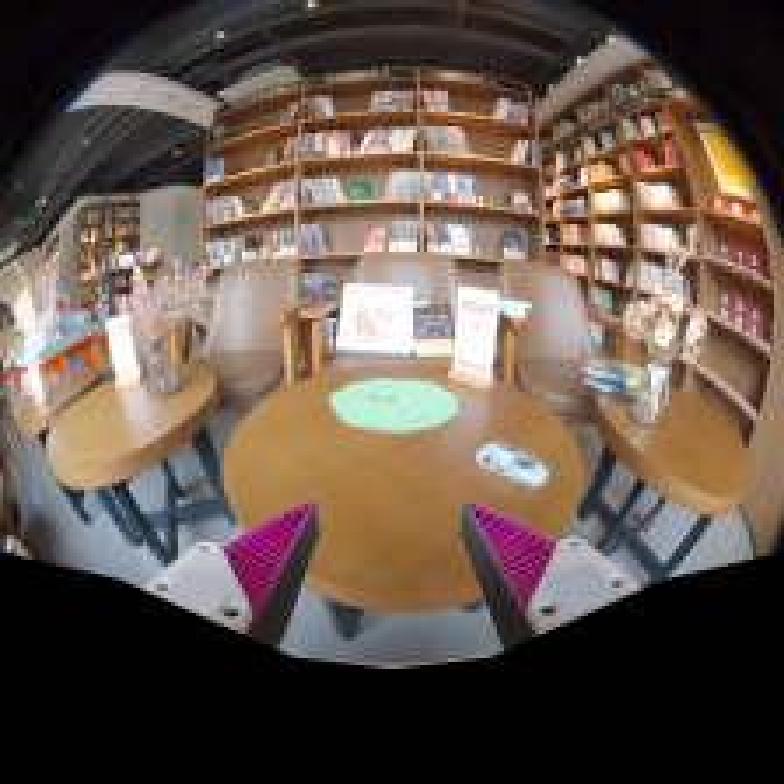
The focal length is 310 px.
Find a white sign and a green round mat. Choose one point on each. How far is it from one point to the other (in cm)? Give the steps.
White sign: at (376, 323), depth ~ 122.1 cm
Green round mat: at (393, 407), depth ~ 59.1 cm
Difference across the image ~ 31.2 cm
Depth difference = 122.1 - 59.1 = 63.0 cm
Total distance = sqrt(difference across the image**2 + depth difference**2) = sqrt(31.2**2 + 63.0**2) = 70.3 cm
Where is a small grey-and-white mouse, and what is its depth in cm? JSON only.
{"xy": [512, 463], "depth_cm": 40.7}
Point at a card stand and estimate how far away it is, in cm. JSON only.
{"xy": [477, 337], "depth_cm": 65.9}
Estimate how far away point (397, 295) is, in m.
1.226
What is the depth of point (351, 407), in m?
0.589
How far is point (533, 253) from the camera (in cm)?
198.5
